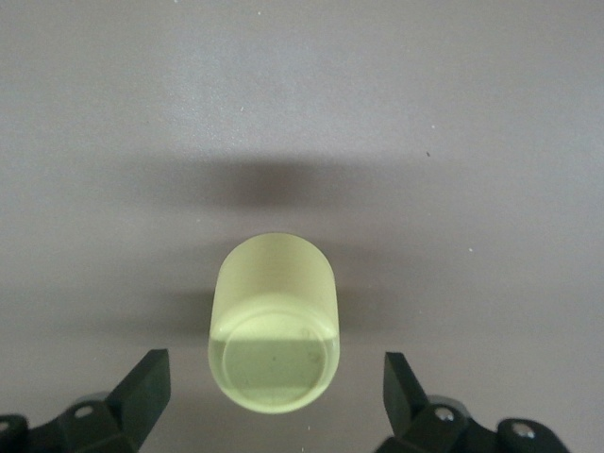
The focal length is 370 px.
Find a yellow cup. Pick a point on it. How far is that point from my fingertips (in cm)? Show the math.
Where the fingertips would meet: pixel (280, 360), depth: about 16.4 cm
Yellow cup: pixel (274, 353), depth: about 15.2 cm
Forward = object depth - fingertip depth = 15.2 - 16.4 = -1.2 cm
Right of the fingertips: about -0.2 cm
Down from the fingertips: about -0.7 cm
Distance = sqrt(forward^2 + right^2 + down^2) = sqrt((-1.2)^2 + (-0.2)^2 + (-0.7)^2) = 1.4 cm
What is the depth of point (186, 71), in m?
0.21
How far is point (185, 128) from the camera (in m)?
0.21
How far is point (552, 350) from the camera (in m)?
0.26
